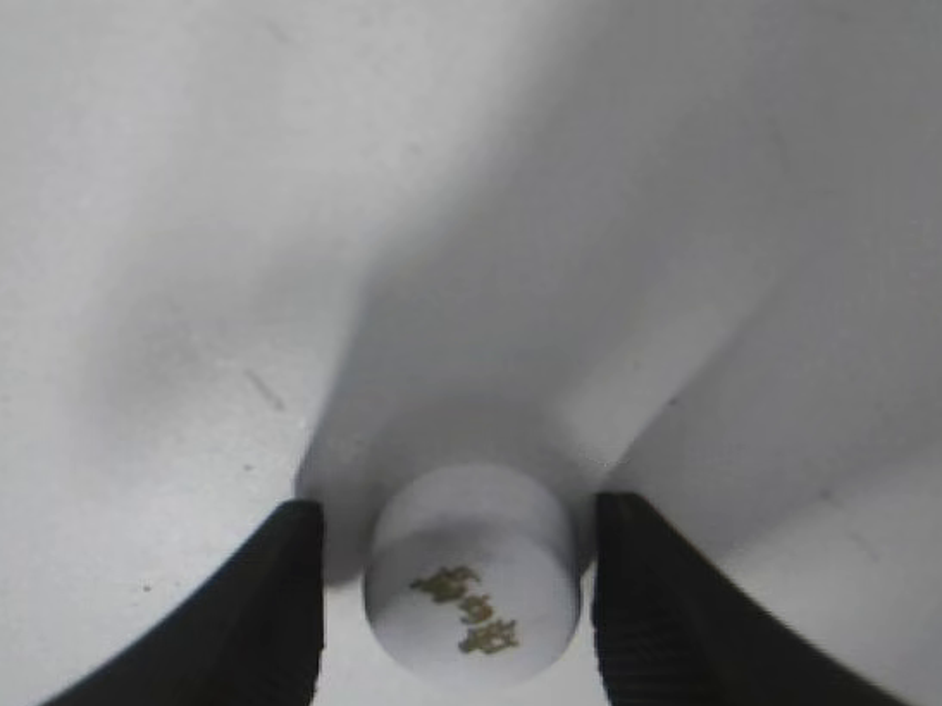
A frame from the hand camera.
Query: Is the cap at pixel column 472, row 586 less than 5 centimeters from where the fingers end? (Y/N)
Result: Y
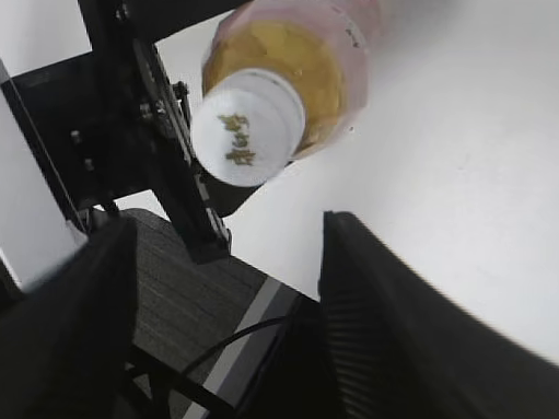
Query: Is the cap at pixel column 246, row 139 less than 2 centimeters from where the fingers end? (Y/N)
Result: N
